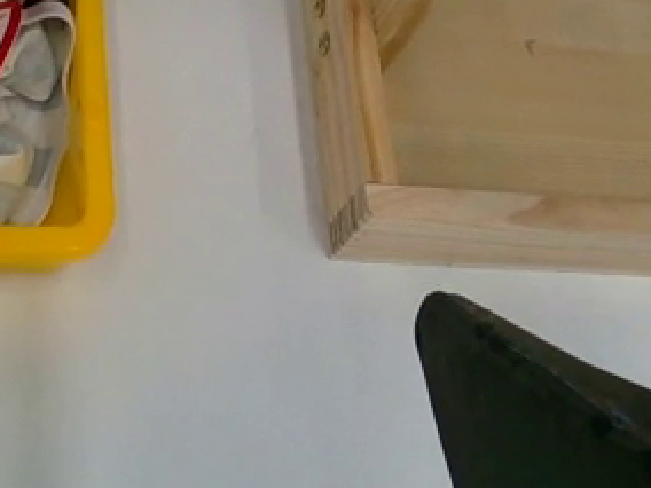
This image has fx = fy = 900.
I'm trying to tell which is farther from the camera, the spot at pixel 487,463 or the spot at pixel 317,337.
The spot at pixel 317,337.

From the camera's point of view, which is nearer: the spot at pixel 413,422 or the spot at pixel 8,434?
The spot at pixel 8,434.

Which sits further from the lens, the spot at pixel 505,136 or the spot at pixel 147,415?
The spot at pixel 505,136.

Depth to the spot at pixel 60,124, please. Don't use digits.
Thirty-eight centimetres.

